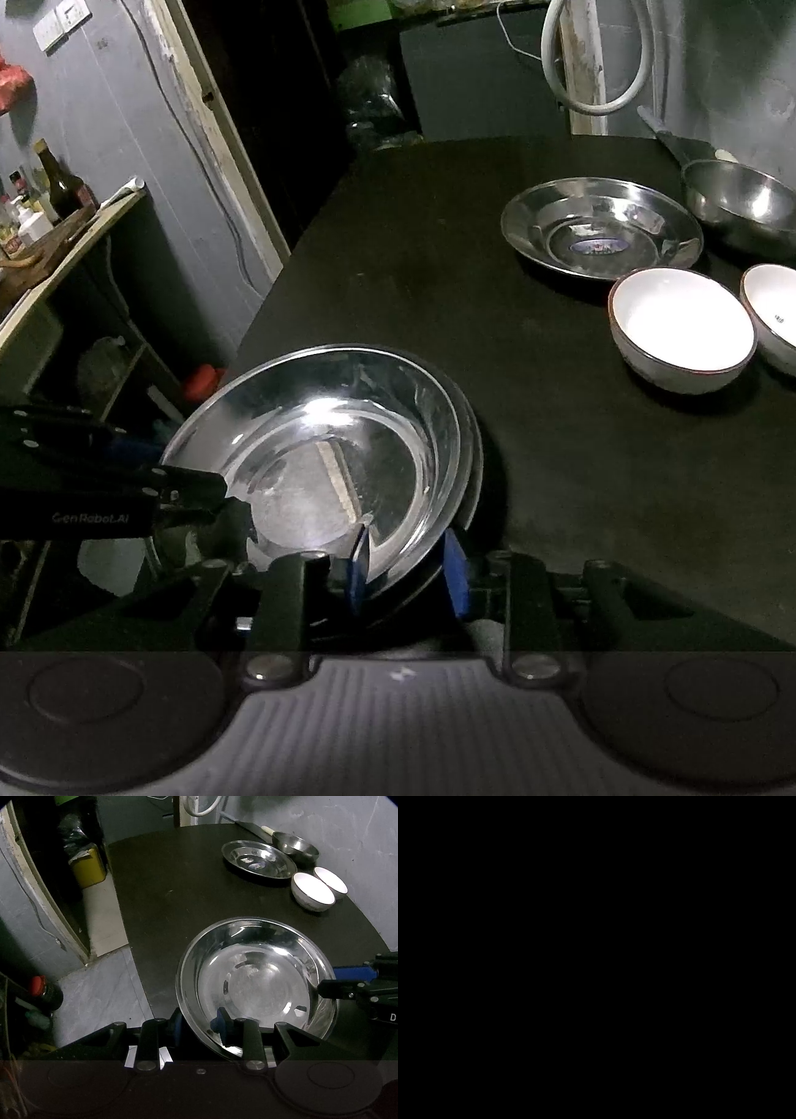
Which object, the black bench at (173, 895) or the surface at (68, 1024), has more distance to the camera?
the surface at (68, 1024)
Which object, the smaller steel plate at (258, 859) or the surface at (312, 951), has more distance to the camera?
the smaller steel plate at (258, 859)
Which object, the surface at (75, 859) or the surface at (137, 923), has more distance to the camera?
the surface at (75, 859)
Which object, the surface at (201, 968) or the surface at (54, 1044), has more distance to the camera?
the surface at (54, 1044)
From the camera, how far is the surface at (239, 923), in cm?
approximately 20.2 centimetres
